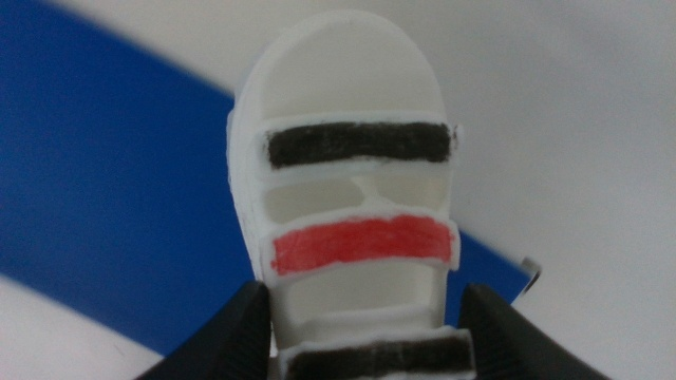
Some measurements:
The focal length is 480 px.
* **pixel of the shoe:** (349, 212)
